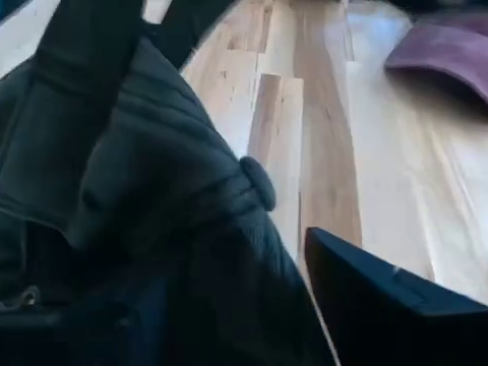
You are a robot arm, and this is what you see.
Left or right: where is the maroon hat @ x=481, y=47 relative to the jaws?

right

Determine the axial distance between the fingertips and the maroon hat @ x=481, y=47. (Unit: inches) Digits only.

9.3

